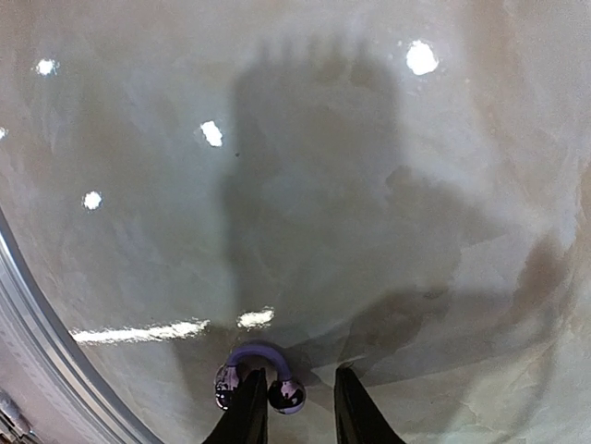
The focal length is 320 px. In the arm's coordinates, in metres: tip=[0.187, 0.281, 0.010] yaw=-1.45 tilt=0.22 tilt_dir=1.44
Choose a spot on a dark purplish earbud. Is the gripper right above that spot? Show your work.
Dark purplish earbud: at (286, 393)
Spot straight below the gripper: (300, 383)
Error right in the image ~ -0.004 m
Error up in the image ~ 0.000 m
Image right, in the arm's axes = (cos(yaw), sin(yaw)) = (cos(-1.45), sin(-1.45)) = (0.121, -0.993)
Image up, in the arm's axes = (-sin(yaw), cos(yaw)) = (0.993, 0.121)
Move = error right * image right + error up * image up = -0.004 * (0.121, -0.993) + 0.000 * (0.993, 0.121) = (0.000, 0.004) m
Goal = tip + move = (0.187, 0.281) + (0.000, 0.004) = (0.187, 0.285) m
Distance to move = sqrt(0.000**2 + 0.004**2) = 0.004 m
Lined up (within 0.02 m)? 0.004 < 0.02, so yes
